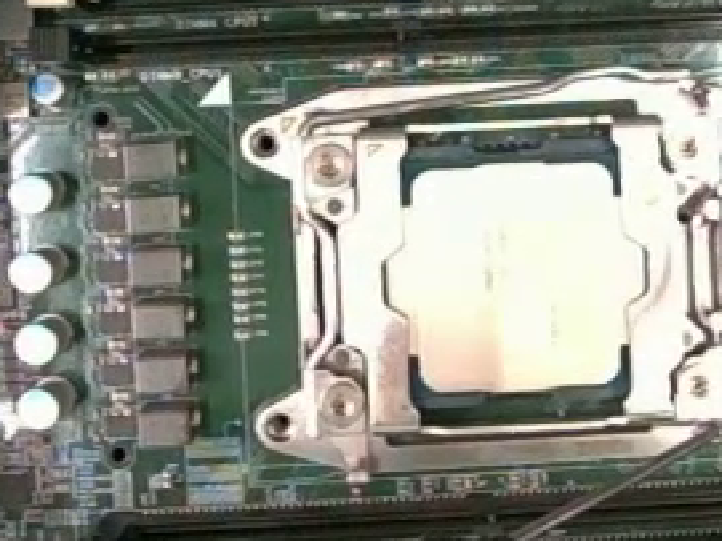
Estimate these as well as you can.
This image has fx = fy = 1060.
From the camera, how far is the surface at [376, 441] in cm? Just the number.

21.2

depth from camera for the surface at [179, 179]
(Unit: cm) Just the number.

20.7

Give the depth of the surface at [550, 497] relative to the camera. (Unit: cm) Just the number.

21.3

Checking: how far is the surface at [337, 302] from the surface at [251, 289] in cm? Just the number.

1.8

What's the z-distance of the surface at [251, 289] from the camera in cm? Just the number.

21.0

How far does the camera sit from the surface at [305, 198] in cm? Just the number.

20.4

